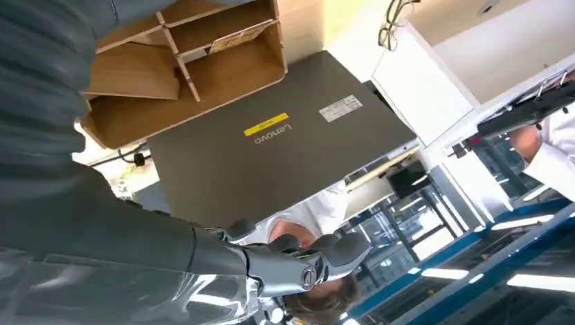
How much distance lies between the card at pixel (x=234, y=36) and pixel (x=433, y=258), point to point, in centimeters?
approx. 561.9 cm

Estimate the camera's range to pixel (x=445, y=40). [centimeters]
approx. 81.2 cm

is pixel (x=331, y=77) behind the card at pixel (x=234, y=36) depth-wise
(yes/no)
yes

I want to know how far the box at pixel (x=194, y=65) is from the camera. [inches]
approx. 12.6 in

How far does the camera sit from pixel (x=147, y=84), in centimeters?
approx. 28.0 cm

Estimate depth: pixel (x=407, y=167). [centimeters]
approx. 310.4 cm

